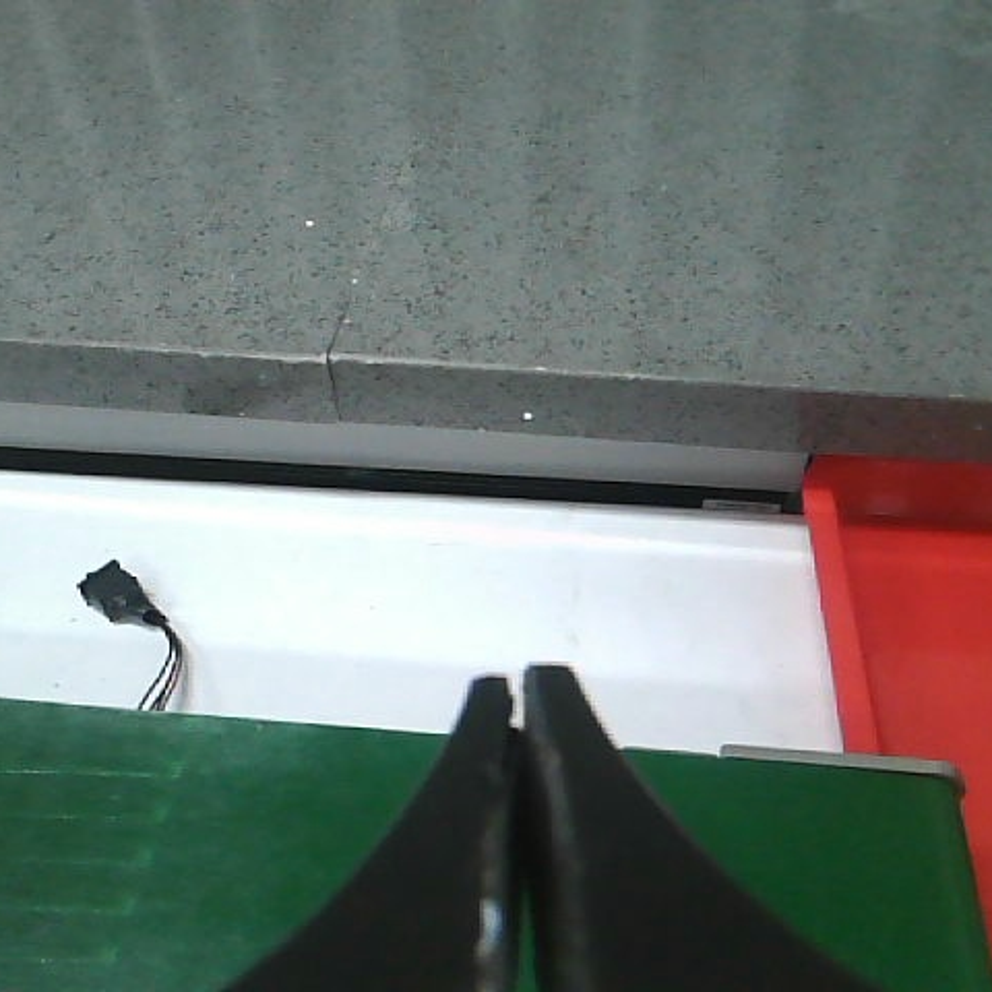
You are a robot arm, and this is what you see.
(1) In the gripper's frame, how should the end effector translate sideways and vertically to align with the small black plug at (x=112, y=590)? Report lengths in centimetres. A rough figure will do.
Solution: left: 19, then down: 15
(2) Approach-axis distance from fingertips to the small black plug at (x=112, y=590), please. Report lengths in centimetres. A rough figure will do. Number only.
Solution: 33
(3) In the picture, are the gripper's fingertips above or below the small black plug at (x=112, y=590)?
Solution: below
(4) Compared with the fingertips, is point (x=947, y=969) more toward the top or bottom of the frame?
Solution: bottom
